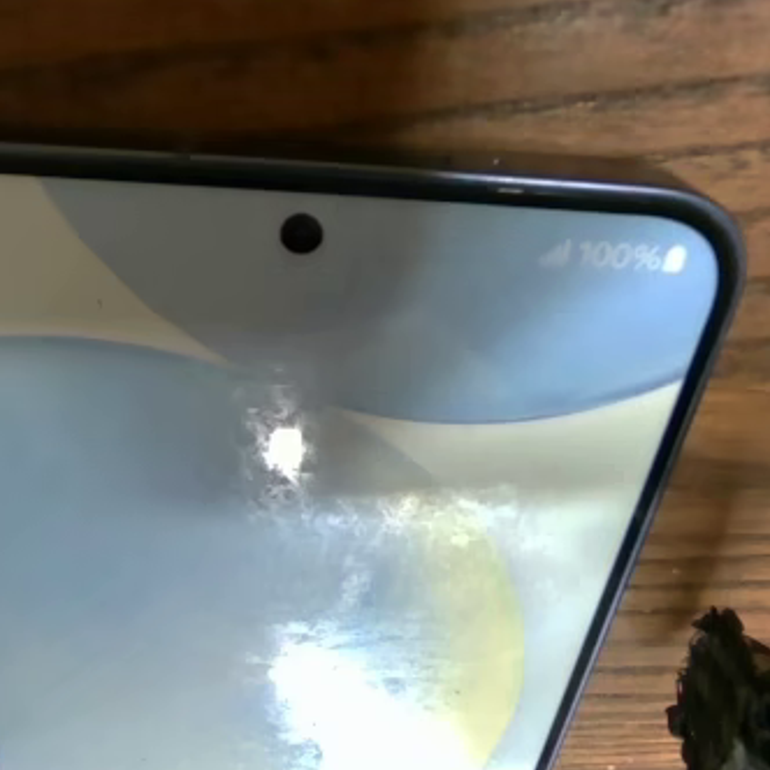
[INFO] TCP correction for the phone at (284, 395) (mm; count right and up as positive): -4, +41
